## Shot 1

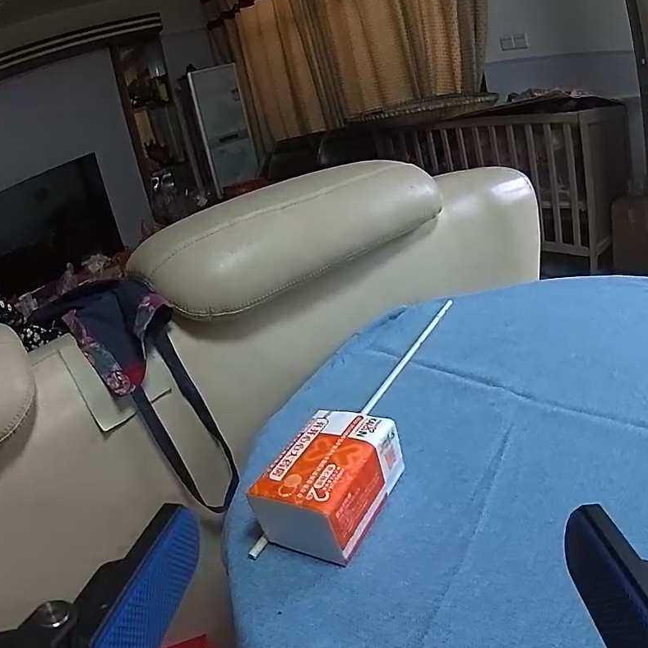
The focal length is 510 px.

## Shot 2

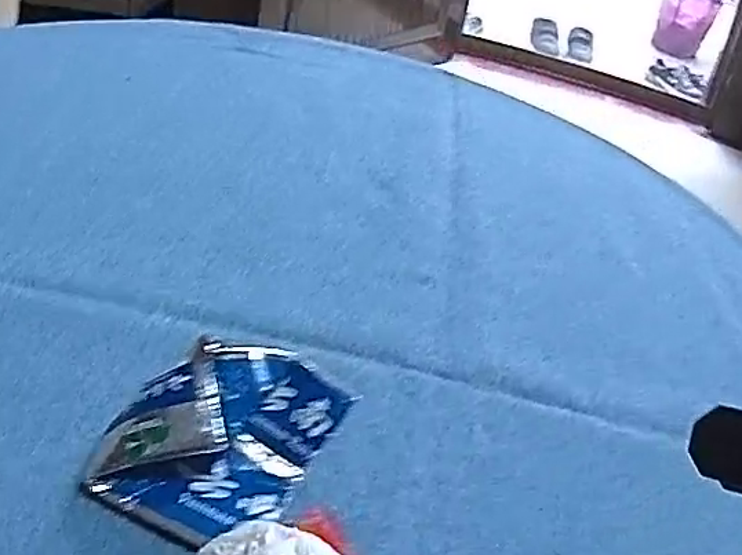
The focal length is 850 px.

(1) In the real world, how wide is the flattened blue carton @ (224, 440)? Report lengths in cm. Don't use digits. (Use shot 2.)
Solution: Seven centimetres
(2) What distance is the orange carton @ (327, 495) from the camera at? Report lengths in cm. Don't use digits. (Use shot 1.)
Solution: Forty centimetres
